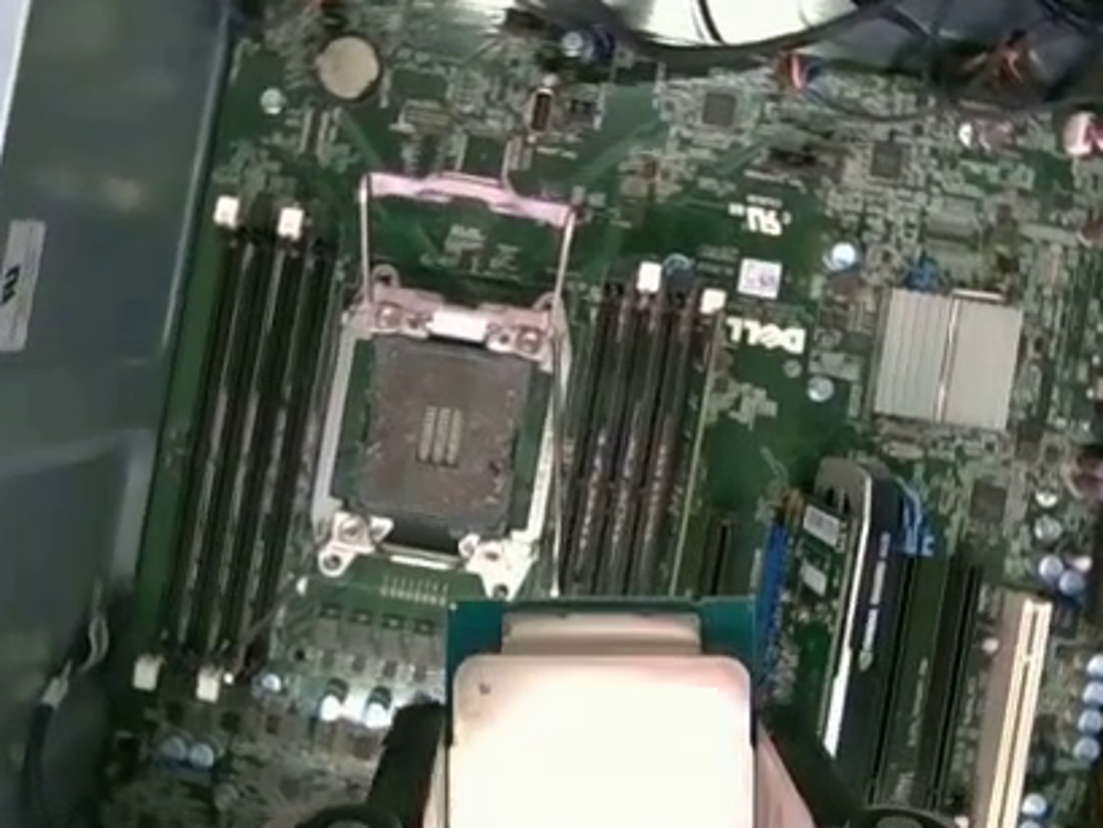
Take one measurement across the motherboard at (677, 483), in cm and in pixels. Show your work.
Real size ≈ 30.7 cm
Edges: (171, 400), (1088, 552)
Size in pixels = √((1088 - 171)² + (552 - 400)²) = 930 px
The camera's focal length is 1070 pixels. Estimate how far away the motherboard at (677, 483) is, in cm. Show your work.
Distance = focal length · real size / size in pixels = 1070 · 30.7 / 930 = 35.3 cm
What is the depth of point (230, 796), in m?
0.35
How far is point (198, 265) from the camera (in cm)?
35.0
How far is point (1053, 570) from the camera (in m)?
0.35
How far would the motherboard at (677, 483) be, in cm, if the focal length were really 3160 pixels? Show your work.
Distance = focal length · real size / size in pixels = 3160 · 30.7 / 930 = 104.3 cm
